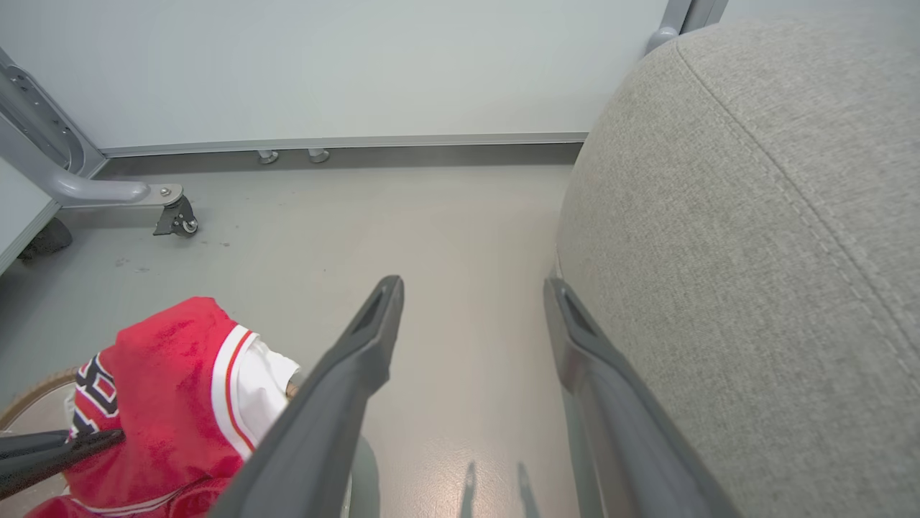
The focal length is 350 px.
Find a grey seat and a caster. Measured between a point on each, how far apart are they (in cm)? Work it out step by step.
Grey seat: at (739, 238), depth ≈ 15.0 cm
Caster: at (177, 221), depth ≈ 54.2 cm
Offset in the image plane ≈ 56.8 cm
Depth offset = 54.2 - 15.0 = 39.2 cm
Straight-line distance = √(offset in the image plane² + depth offset²) = √(56.8² + 39.2²) = 69.0 cm
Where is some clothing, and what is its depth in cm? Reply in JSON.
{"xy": [183, 385], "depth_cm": 24.7}
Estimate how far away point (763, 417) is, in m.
0.124
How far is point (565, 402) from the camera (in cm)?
39.8
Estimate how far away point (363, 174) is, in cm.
66.2
